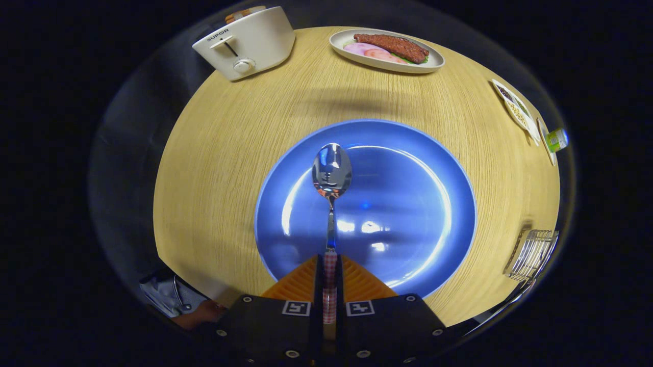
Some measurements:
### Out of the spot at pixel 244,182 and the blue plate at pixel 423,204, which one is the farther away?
spot at pixel 244,182

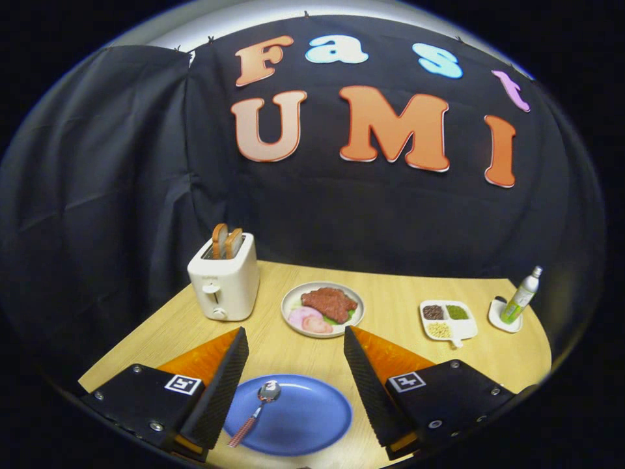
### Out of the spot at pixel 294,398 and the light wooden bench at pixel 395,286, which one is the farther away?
light wooden bench at pixel 395,286

